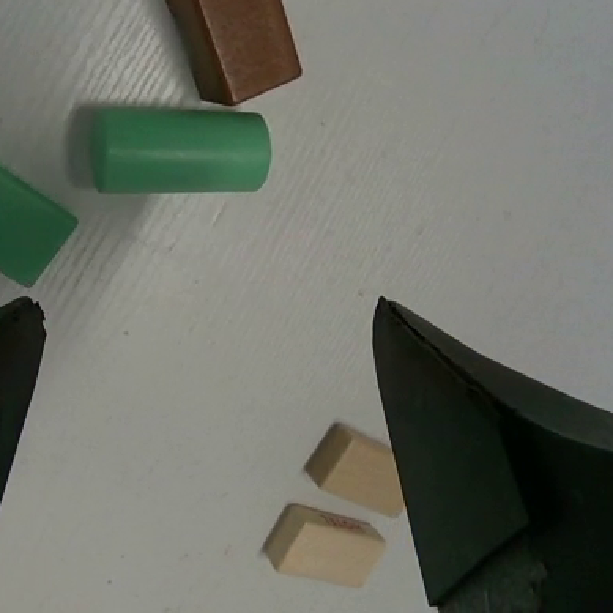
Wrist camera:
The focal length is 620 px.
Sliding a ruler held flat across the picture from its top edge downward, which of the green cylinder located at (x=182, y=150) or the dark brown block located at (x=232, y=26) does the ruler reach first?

The dark brown block

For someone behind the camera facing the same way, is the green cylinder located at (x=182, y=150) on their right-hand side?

No

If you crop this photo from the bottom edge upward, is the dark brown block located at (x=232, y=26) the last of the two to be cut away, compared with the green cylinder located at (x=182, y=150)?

Yes

